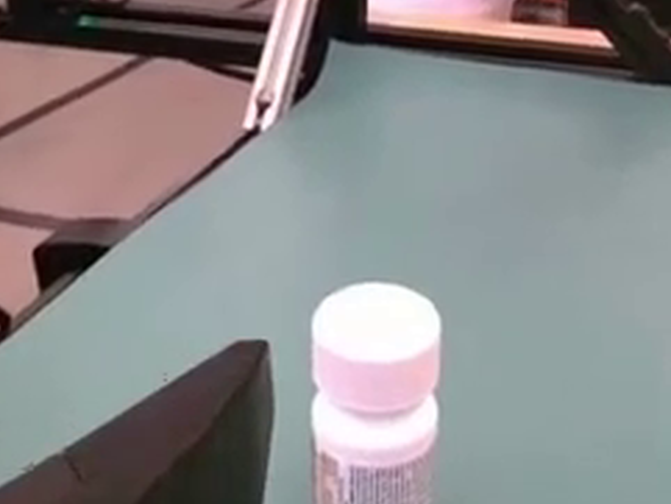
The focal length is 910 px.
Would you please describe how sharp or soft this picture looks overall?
Soft and slightly blurry

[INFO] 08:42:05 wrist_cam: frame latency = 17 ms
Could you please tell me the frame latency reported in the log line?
17 ms

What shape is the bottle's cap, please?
A short cylinder

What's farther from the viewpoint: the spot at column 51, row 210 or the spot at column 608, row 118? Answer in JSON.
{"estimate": "spot at column 51, row 210"}

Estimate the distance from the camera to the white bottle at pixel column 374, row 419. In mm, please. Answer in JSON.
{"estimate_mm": 235}

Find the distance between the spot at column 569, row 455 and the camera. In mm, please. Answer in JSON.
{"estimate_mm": 286}

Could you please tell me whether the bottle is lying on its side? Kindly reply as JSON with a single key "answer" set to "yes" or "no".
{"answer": "no"}

